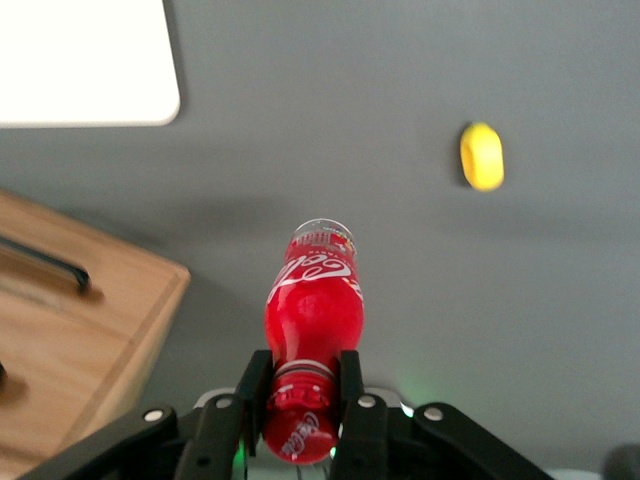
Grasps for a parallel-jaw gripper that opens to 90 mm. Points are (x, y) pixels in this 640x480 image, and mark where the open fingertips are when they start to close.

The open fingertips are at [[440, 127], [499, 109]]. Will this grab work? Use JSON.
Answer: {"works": false, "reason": "misses"}

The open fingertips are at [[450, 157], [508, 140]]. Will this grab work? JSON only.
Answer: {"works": true}

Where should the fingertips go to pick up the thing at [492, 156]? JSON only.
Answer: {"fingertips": [[452, 175], [505, 130]]}

